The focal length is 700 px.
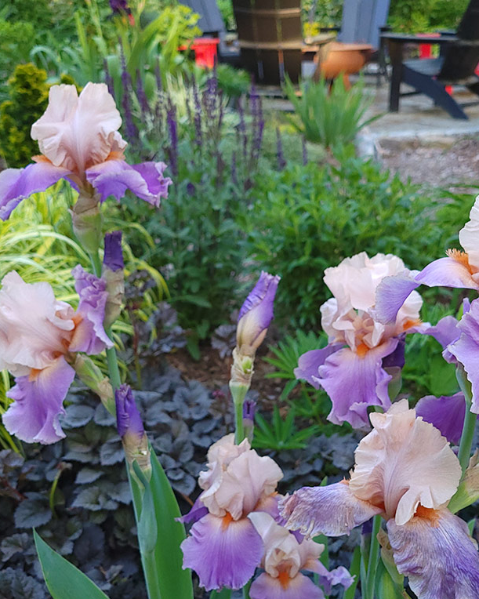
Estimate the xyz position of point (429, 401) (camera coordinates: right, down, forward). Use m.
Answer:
(0.19, 0.10, 0.68)

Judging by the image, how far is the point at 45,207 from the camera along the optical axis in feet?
9.27

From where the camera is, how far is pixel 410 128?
5.77m

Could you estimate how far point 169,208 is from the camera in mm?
2540

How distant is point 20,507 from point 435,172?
3.72 meters

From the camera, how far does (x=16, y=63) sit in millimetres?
5204

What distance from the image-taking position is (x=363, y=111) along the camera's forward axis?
196 inches

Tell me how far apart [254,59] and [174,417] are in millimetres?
5454

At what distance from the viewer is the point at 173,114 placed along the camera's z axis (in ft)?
9.16

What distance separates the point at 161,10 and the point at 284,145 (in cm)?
275

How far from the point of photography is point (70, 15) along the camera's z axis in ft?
22.5

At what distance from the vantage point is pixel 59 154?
801 mm

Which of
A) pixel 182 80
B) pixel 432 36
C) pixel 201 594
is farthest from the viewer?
pixel 432 36

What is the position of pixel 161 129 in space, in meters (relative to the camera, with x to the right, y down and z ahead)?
(-0.34, -0.74, 3.11)

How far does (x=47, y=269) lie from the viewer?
7.49 ft

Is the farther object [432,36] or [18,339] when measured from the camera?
[432,36]

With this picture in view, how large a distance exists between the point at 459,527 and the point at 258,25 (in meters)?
6.31

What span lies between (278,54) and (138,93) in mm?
3709

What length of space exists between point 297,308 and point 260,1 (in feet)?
15.1

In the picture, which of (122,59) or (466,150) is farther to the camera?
(466,150)

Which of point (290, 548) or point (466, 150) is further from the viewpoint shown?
point (466, 150)

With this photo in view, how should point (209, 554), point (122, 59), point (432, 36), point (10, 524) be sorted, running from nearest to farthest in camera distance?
point (209, 554) → point (10, 524) → point (122, 59) → point (432, 36)

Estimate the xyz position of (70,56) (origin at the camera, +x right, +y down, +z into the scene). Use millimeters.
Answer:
(-1187, -1715, 5106)
